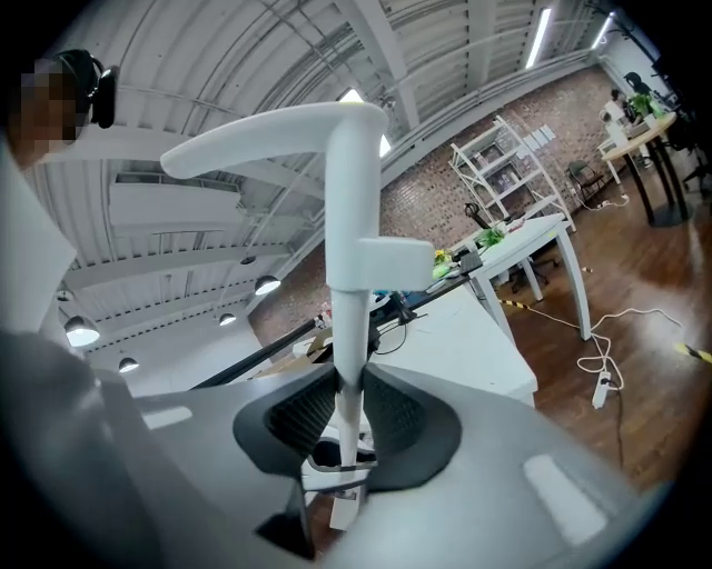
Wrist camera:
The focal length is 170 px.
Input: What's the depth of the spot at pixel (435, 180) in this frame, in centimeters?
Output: It's 259 centimeters away.
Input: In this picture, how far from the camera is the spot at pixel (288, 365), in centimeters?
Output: It's roughly 52 centimeters from the lens.
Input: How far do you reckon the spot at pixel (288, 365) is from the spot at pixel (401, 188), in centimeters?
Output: I get 332 centimeters.
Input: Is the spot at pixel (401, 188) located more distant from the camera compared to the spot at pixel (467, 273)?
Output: yes
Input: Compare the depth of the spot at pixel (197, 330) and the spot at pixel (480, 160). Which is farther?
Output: The farther one is the spot at pixel (197, 330).
